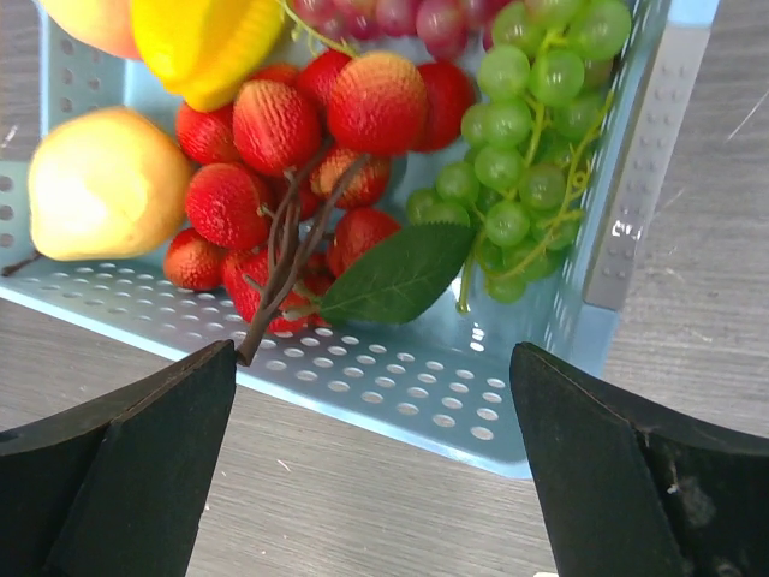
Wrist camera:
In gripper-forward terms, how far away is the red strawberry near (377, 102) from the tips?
0.082 metres.
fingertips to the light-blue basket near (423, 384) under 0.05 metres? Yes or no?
No.
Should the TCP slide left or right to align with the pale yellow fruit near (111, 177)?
Left.
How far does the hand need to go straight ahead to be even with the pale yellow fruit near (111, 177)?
0.100 metres.
